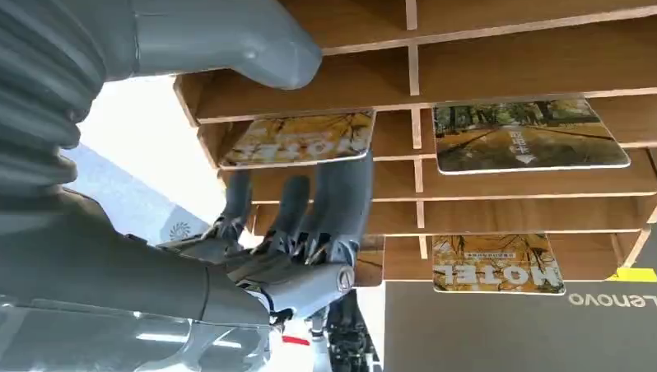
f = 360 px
I want to know how far the spot at 570,16 is from the camera. [centimetres]
11.2 cm
I want to know how far the spot at 496,341 is from the camera. [centimetres]
28.5 cm
I want to know how far the spot at 593,292 is from the camera. [centimetres]
29.3 cm
I want to know how far the spot at 520,179 is from the camera. [centimetres]
16.9 cm
I want to know how far the spot at 456,255 is from the camera. [centimetres]
17.8 cm
I want to know how far the spot at 624,306 is from the camera. [centimetres]
28.2 cm
